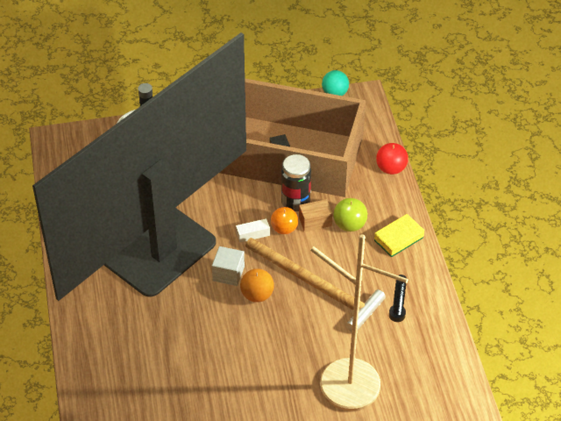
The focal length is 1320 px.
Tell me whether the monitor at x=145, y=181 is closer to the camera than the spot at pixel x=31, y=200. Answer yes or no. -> yes
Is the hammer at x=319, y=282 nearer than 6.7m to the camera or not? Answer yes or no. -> yes
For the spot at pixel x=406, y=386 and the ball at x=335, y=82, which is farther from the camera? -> the ball at x=335, y=82
